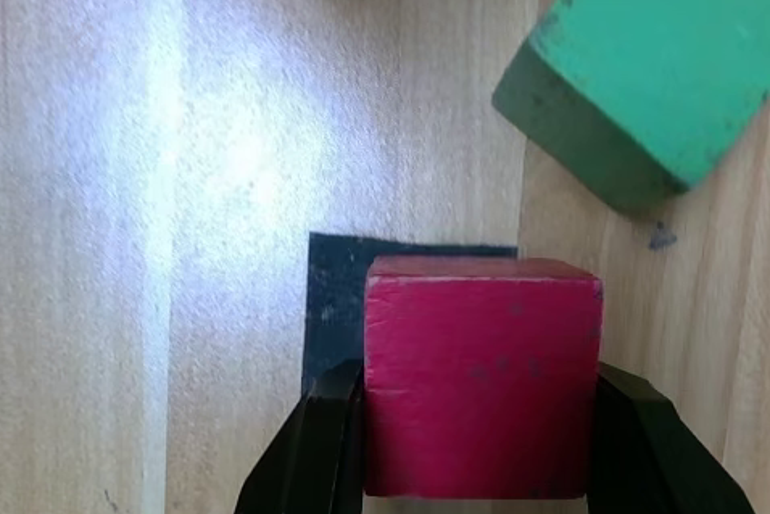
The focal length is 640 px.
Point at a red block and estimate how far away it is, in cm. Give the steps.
Location: (482, 376)
Edges: (364, 377), (596, 377)
Size in the image = 596 - 364 = 232 px
Real size ≈ 4.0 cm
Depth = focal length · real size / size in the image = 640 · 4.0 / 232 = 11.0 cm
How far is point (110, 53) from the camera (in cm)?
14.4
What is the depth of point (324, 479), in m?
0.087
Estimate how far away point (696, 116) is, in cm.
11.4
